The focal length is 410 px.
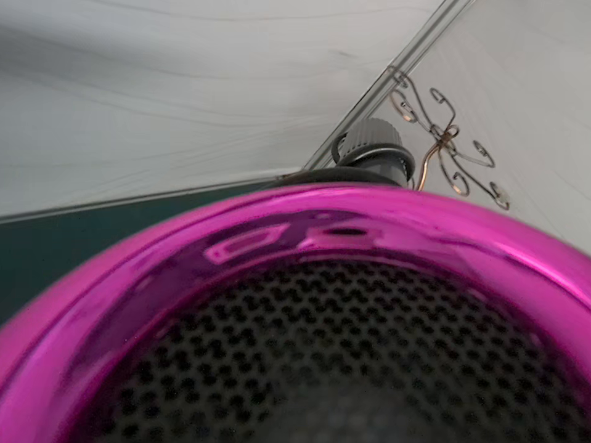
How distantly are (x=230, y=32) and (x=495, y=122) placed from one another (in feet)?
1.65

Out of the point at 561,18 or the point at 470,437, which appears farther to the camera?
the point at 561,18

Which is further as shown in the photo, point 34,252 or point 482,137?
point 482,137

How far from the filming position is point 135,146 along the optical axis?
1.766 feet

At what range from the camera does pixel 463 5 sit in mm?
701

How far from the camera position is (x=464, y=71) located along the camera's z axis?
0.73 metres

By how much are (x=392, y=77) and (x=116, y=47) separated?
1.791 feet

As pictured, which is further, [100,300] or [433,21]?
[433,21]

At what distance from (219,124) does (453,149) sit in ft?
1.12

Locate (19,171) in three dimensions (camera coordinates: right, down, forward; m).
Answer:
(-0.281, -0.051, 0.461)

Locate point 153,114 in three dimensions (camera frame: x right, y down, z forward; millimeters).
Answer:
(-166, -122, 512)

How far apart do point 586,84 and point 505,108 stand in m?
0.13

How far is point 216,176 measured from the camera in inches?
28.56

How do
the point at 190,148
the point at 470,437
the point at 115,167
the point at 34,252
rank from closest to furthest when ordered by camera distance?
the point at 470,437 < the point at 34,252 < the point at 115,167 < the point at 190,148

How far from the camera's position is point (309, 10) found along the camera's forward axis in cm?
51.6

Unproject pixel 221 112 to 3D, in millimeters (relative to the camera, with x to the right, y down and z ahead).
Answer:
(-100, -145, 588)

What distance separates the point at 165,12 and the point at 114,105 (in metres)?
0.12

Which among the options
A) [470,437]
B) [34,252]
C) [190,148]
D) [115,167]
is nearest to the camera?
[470,437]

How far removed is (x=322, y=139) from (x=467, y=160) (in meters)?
0.30

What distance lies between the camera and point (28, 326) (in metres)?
0.07

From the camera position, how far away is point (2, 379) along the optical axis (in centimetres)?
6.1

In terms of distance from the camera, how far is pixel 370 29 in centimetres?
64.0

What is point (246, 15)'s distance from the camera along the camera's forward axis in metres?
0.46
